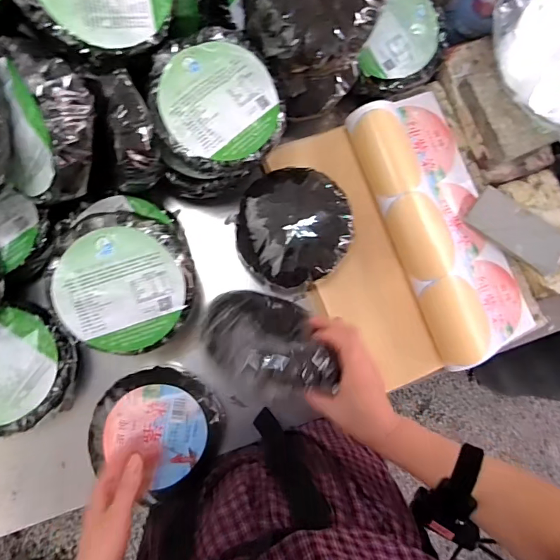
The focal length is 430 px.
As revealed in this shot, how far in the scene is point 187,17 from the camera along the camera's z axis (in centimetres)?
59.7

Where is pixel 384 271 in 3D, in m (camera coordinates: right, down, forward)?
(0.170, -0.014, 0.699)

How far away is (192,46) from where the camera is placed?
0.546m

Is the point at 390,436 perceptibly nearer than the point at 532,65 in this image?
Yes

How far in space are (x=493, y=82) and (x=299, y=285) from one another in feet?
1.452

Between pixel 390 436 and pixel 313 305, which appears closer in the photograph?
pixel 390 436

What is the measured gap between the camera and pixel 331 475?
472mm

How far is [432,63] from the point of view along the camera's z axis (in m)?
0.675

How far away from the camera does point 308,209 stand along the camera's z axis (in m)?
0.613

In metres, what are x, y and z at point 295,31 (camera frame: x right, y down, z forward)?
(0.020, -0.307, 0.528)

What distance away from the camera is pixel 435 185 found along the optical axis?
0.692 meters

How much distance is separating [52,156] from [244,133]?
0.749 ft

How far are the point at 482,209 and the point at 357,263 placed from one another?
21.8 centimetres

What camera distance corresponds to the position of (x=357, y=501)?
439 mm

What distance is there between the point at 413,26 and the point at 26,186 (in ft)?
2.017

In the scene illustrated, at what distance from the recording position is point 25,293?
0.618 m

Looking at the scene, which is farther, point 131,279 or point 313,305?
point 313,305

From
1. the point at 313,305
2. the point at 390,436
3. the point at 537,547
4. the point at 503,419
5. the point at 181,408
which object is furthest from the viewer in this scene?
the point at 503,419

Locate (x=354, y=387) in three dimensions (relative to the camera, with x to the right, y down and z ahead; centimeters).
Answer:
(7.9, 11.4, 45.2)

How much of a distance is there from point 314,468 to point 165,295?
10.70 inches

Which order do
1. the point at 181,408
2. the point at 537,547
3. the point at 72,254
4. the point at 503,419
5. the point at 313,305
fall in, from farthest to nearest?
the point at 503,419, the point at 313,305, the point at 181,408, the point at 72,254, the point at 537,547

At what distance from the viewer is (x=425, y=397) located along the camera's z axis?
1.405 meters

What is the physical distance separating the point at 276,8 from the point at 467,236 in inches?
17.29
